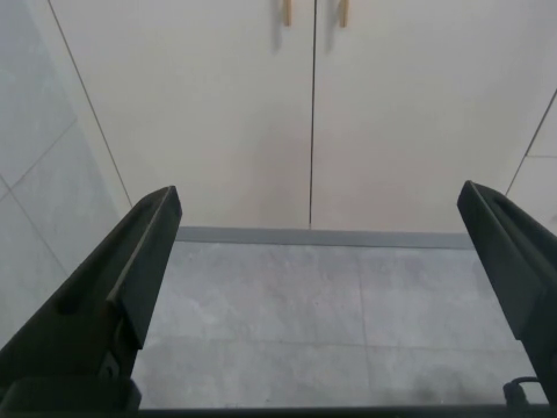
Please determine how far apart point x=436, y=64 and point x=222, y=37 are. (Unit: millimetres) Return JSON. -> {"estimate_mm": 352}
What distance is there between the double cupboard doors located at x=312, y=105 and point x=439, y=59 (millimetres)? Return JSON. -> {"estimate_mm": 221}
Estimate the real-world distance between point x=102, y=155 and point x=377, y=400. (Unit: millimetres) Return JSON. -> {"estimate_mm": 744}
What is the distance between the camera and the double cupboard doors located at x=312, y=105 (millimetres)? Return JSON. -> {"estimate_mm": 682}
